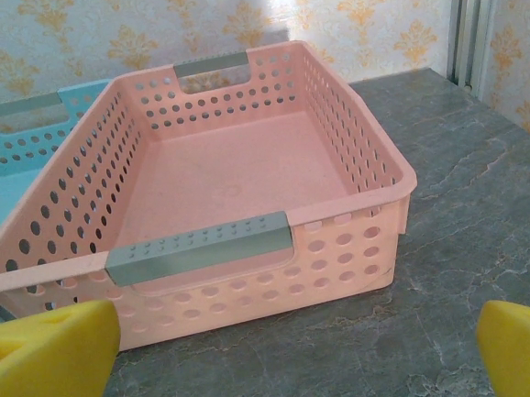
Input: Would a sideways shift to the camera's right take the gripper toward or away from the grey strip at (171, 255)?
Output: Away from.
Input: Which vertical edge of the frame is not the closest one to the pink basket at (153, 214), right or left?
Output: Right.
